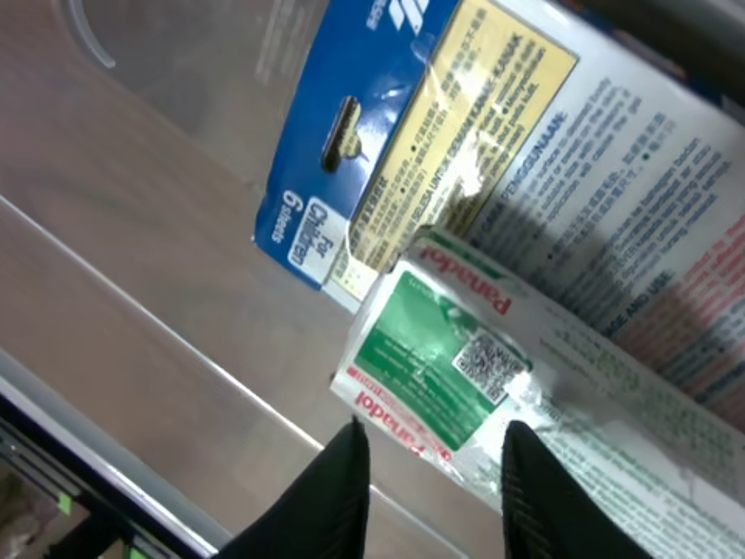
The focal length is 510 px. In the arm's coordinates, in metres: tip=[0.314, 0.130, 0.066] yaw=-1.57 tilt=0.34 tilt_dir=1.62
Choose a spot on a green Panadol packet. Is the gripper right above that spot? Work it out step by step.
Green Panadol packet: at (432, 365)
Spot straight below the gripper: (464, 398)
Offset right in the picture ≈ -0.008 m
Offset up in the picture ≈ 0.007 m
Picture right, in the arm's axes = (cos(yaw), sin(yaw)) = (cos(-1.57), sin(-1.57)) = (0.001, -1.000)
Picture up, in the arm's axes = (-sin(yaw), cos(yaw)) = (1.000, 0.001)
Move = offset right × picture right + offset up × picture up = -0.008 × (0.001, -1.000) + 0.007 × (1.000, 0.001) = (0.007, 0.008) m
Target = tip + move = (0.314, 0.130) + (0.007, 0.008) = (0.321, 0.138) m
Length of the move = √(0.007² + 0.008²) = 0.011 m
Lined up (within 0.02 m)? 0.011 < 0.02, so yes
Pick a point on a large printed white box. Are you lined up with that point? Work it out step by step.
Large printed white box: at (719, 311)
Spot straight below the gripper: (464, 398)
Offset right in the picture ≈ 0.049 m
Offset up in the picture ≈ 0.020 m
Picture right, in the arm's axes = (cos(yaw), sin(yaw)) = (cos(-1.57), sin(-1.57)) = (0.001, -1.000)
Picture up, in the arm's axes = (-sin(yaw), cos(yaw)) = (1.000, 0.001)
Move = offset right × picture right + offset up × picture up = 0.049 × (0.001, -1.000) + 0.020 × (1.000, 0.001) = (0.020, -0.049) m
Target = tip + move = (0.314, 0.130) + (0.020, -0.049) = (0.334, 0.081) m
Length of the move = √(0.020² + (-0.049)²) = 0.053 m
Lined up (within 0.02 m)? 0.053 ≥ 0.02, so no
